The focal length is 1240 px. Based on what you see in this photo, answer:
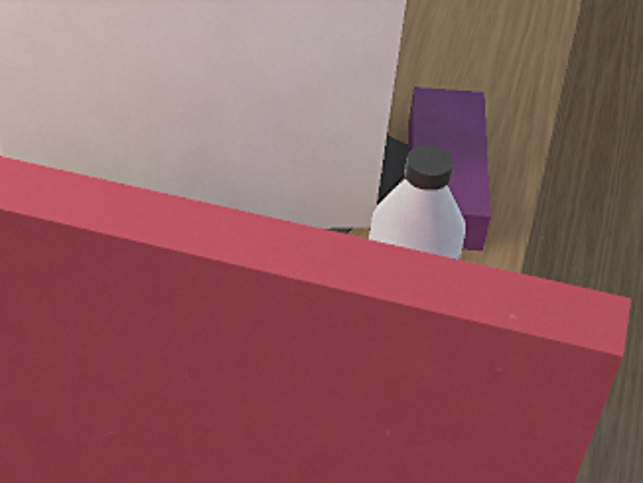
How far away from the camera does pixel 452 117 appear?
1.092 meters

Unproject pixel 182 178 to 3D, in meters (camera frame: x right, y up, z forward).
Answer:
(-0.110, 0.050, 0.981)

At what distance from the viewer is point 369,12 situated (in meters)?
0.890

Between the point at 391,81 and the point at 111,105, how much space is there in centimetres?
20.9

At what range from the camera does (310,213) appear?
1.019m

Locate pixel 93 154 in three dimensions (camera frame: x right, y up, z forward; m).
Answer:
(-0.177, 0.068, 0.957)

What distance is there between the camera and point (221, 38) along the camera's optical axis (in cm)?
89.4

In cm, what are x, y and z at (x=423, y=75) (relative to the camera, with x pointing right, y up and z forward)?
(9.4, 15.6, 119.7)

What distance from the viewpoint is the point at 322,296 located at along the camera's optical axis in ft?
1.033

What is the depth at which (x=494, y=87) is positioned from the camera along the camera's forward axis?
1.191m

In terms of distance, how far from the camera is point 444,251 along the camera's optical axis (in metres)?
0.837

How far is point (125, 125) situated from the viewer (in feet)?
3.083

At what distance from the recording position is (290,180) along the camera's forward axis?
3.256 ft
